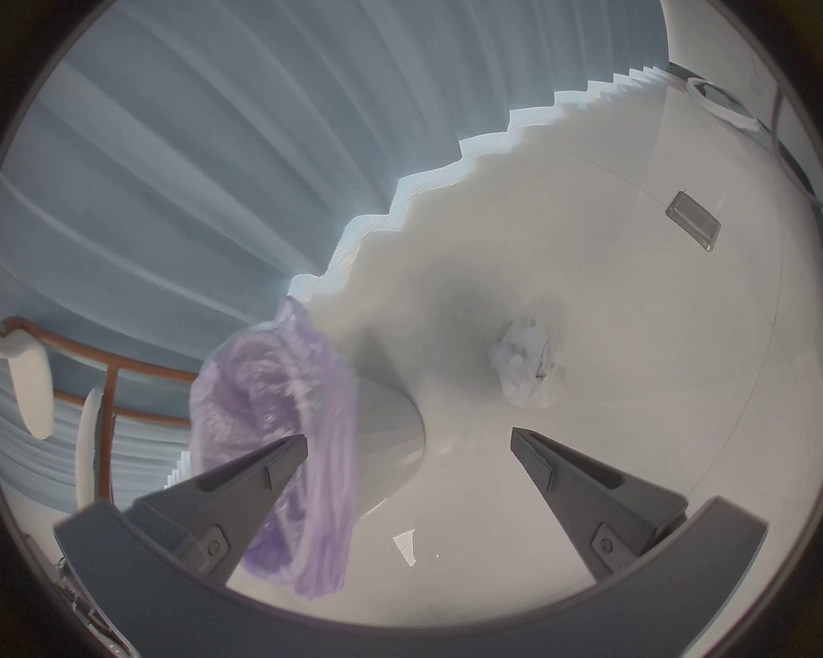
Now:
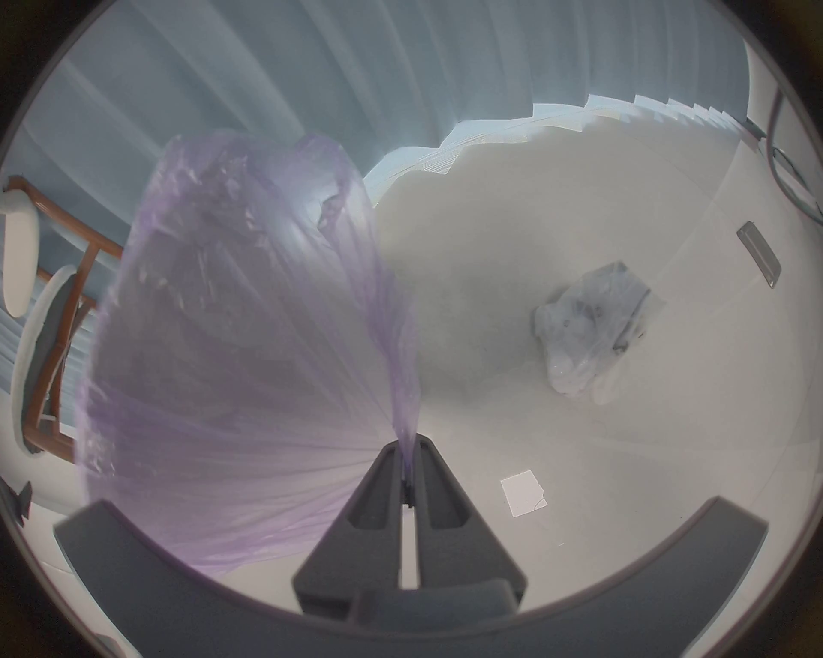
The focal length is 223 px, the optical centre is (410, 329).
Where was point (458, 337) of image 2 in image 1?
[439, 380]
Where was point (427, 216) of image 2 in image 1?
[395, 281]
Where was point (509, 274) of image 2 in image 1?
[466, 322]
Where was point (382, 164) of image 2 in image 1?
[346, 233]
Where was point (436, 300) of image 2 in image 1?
[417, 354]
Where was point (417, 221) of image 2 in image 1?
[388, 287]
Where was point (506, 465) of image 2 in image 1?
[491, 460]
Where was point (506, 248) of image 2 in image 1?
[460, 300]
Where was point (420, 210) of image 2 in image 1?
[388, 275]
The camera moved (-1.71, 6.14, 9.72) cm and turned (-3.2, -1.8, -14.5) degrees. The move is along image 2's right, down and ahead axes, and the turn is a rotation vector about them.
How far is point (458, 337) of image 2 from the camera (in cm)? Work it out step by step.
Match in image 1: (439, 380)
Lens distortion: small
Corrected for the turn = (439, 380) rotated by (3.2, 1.8, 14.5) degrees = (434, 374)
Disparity in y = 374 - 337 = 37 px
Pixels from centre = 374 - 329 = 45 px
Depth = (focal length * move down - pixels from centre * move ahead) / disparity = (223 * 6.14 - 45 * 9.72) / 37 = (1369.22 - 437.4) / 37 = 931.82 / 37 = 25.2 cm
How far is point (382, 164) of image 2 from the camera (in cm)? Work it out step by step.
Match in image 1: (346, 233)
Lens distortion: too large to triangulate
Depth ≈ 43.1 cm
